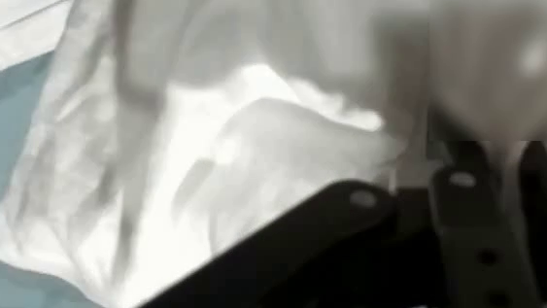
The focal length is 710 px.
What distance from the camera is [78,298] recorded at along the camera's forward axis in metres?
0.862

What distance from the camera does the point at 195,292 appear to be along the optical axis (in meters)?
0.102

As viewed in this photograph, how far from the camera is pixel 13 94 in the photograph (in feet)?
2.196

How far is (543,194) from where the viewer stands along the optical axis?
0.407 ft

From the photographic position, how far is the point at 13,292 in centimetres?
83.7

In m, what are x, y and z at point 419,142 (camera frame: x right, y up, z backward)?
(0.033, 0.003, -0.159)

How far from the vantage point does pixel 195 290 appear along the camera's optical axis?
0.102 meters

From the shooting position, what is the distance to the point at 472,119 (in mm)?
145

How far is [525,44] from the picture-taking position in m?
0.142

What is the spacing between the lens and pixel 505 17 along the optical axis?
143 millimetres

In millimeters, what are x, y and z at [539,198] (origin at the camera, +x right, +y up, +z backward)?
(48, -8, -126)

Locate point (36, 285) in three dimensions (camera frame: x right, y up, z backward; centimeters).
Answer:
(-25.7, -14.1, -83.6)
